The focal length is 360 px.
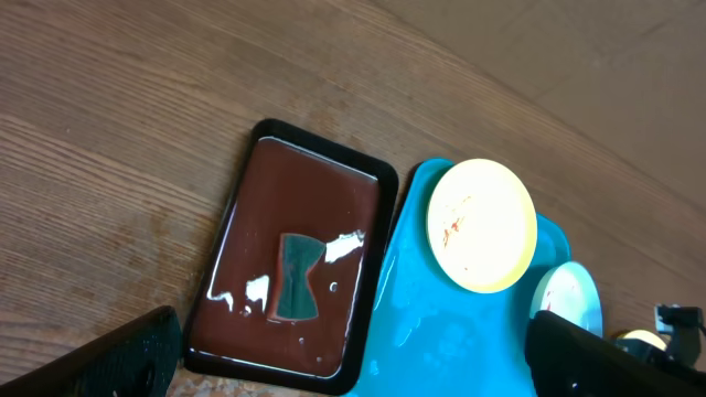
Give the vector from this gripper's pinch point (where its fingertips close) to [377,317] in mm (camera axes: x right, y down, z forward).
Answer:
(29, 112, 350)

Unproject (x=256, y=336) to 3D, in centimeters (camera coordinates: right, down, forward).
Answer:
(-10.7, 14.8, 38.5)

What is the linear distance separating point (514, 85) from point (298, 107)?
0.39 m

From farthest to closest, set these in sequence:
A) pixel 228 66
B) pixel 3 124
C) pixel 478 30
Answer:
pixel 478 30 > pixel 228 66 > pixel 3 124

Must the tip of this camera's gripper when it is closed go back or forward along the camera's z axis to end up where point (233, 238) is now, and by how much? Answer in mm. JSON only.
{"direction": "forward", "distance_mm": 300}

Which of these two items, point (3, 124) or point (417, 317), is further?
point (417, 317)

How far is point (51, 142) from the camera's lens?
13.84 inches

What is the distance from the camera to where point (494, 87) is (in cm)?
60.9

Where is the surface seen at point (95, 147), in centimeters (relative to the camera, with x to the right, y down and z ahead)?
(-26.8, -5.4, 36.5)

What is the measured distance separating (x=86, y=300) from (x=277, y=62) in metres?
0.34

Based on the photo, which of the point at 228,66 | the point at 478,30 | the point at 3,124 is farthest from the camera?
the point at 478,30

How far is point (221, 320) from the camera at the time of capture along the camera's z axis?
1.232 feet

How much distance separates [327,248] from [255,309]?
4.17 inches

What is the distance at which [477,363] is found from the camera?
1.594 feet

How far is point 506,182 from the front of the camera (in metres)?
0.55

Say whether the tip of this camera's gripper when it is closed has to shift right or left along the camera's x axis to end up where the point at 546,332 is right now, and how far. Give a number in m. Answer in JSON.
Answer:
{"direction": "right", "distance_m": 0.048}

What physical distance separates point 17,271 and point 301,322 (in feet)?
0.89

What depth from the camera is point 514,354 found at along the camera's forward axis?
20.18 inches

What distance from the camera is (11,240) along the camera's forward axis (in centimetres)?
32.5

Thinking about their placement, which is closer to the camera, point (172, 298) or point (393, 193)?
point (172, 298)

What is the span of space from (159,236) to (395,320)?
0.955 feet

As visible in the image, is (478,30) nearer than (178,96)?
No

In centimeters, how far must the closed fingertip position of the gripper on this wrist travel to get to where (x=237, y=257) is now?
32.6

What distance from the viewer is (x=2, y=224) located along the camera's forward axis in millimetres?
325

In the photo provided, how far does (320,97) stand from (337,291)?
0.25 m

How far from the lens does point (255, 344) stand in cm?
38.4

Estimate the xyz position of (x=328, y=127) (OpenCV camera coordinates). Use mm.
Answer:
(-36, -95, 472)
